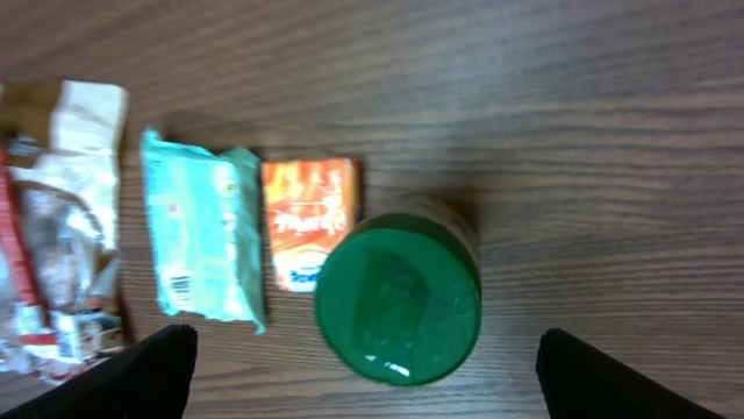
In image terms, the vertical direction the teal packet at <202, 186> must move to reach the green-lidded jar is down.
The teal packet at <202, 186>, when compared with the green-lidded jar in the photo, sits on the left.
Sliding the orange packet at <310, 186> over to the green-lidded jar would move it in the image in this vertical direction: down.
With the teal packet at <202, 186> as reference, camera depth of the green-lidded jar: closer.
